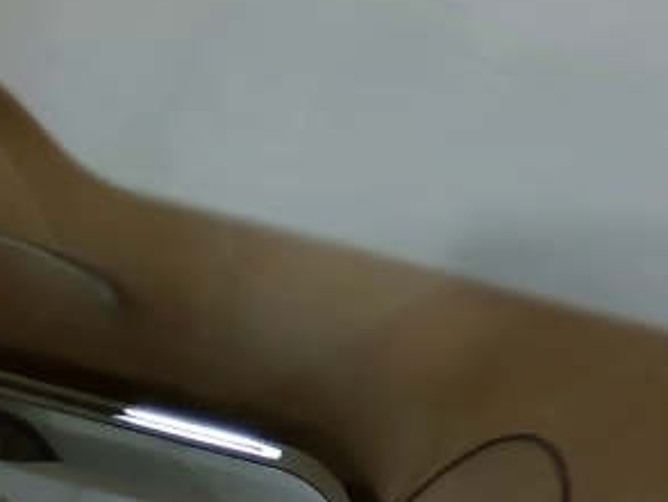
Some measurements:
Looking at this photo, is the surface at 494,116 farther from the camera than the surface at 646,421? Answer in JSON. -> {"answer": false}
Taking depth into account, what's the distance between the surface at 303,164 and the surface at 469,171? [centimetres] Answer in JSON. -> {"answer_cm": 4.9}
Is the surface at 82,353 farther from the camera than the surface at 303,164? Answer in JSON. -> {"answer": true}
camera to the surface at 469,171 distance pls
[centimetres] Answer in JSON. -> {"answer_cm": 41.6}
Please tell me the depth of the surface at 180,285 as seen from the camera. [centimetres] Answer in JSON. -> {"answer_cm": 112.5}
Range to the surface at 430,357? [centimetres] Answer in JSON. -> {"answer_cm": 112.3}
Kindly provide the distance between the surface at 646,421 and the surface at 430,357. [centimetres] Answer in JSON. -> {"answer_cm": 18.1}
